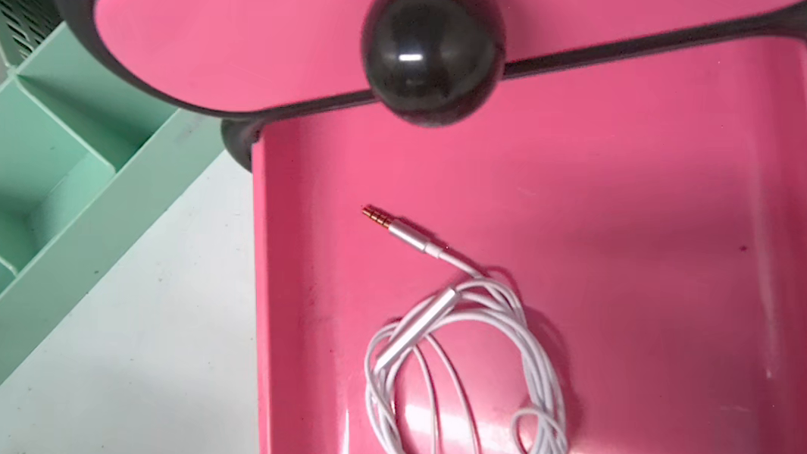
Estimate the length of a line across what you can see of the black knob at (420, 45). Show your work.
Physical span ≈ 2.9 cm
Edges: (369, 17), (494, 86)
Span in the image = √((494 − 369)² + (86 − 17)²) = 143 px
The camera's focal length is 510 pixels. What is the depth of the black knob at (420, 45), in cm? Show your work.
Distance = focal length × physical span ÷ span in the image = 510 × 2.9 ÷ 143 = 10.3 cm
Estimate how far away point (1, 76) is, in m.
0.358
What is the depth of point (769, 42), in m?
0.143
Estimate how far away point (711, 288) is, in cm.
15.4
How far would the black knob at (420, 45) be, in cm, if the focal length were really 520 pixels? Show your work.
Distance = focal length × physical span ÷ span in the image = 520 × 2.9 ÷ 143 = 10.5 cm
